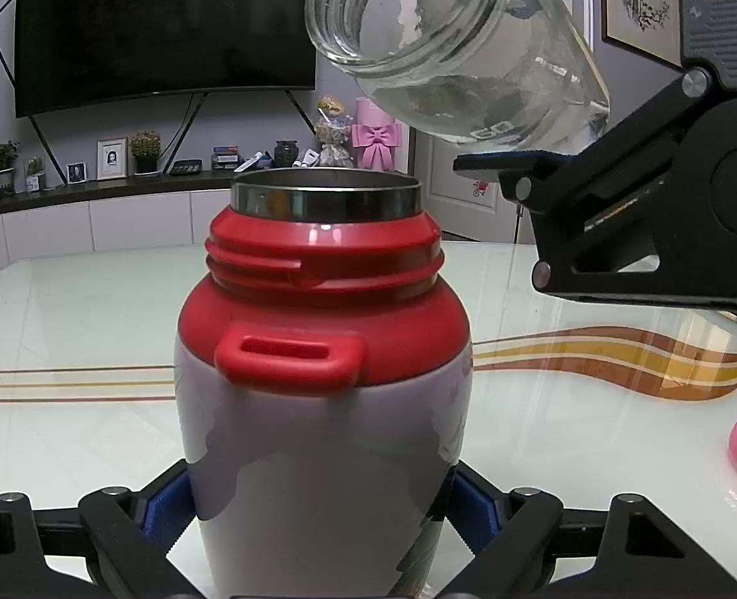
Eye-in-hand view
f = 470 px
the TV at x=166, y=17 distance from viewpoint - 1365 mm
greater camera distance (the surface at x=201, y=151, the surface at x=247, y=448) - the surface at x=201, y=151
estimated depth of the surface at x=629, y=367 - 326 mm
